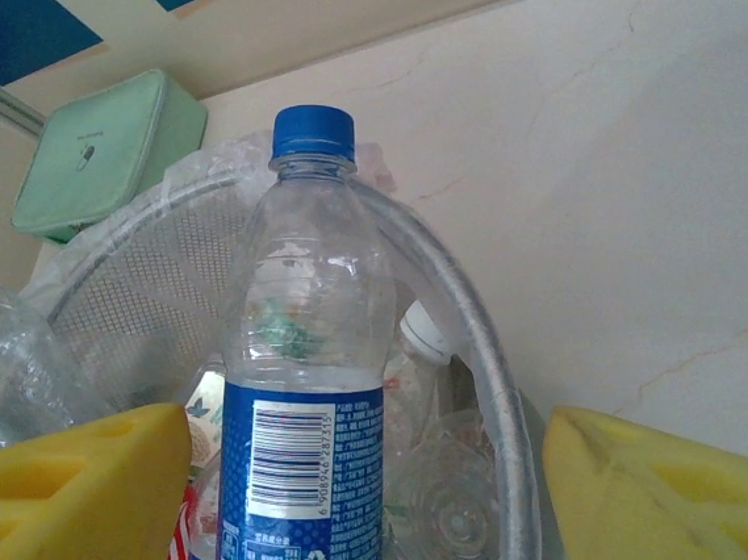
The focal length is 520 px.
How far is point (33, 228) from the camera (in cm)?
69.0
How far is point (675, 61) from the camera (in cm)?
45.5
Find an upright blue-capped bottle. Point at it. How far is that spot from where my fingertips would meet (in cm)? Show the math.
Where the fingertips would meet: at (367, 429), depth ≈ 9.4 cm
Upright blue-capped bottle: at (310, 363), depth ≈ 16.0 cm
Ahead = object depth - fingertip depth = 16.0 - 9.4 = 6.6 cm
Right of the fingertips ≈ -1.7 cm
Down from the fingertips ≈ 0.3 cm
Total distance = √(ahead² + right² + down²) = √(6.6² + (-1.7)² + 0.3²) = 6.8 cm
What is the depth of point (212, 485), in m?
0.248
